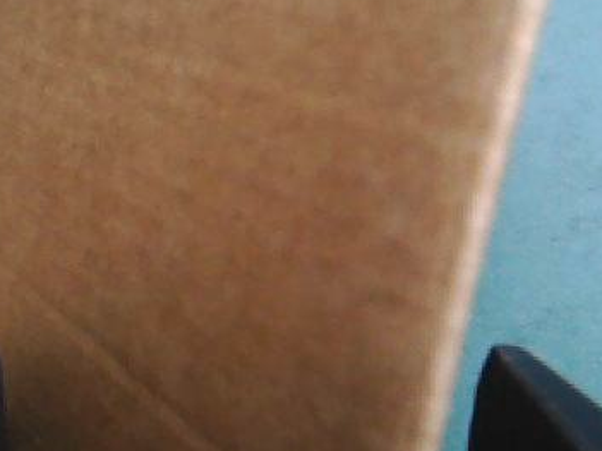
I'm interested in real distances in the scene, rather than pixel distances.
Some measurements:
Between the spot at pixel <9, 417> and the spot at pixel <537, 343>, what's the distance? 4.2 inches
Between the spot at pixel <66, 381> and the spot at pixel <465, 191>, what's the distance? 2.9 inches
Between the spot at pixel <307, 76> and the spot at pixel <112, 71>, what's the distance? 1.6 inches
Please report the distance between the lens and the spot at pixel <465, 191>. 2.6 inches
Estimate the distance between the camera and the spot at pixel <9, 417>. 5.3 inches
Depth check: is the spot at pixel <112, 71> in front of the spot at pixel <307, 76> from the camera's point of view? Yes or no? no
How much distance separates the camera from the spot at pixel <66, 381>? 4.7 inches
Distance of the spot at pixel <520, 282> from the lens? 7.1 inches
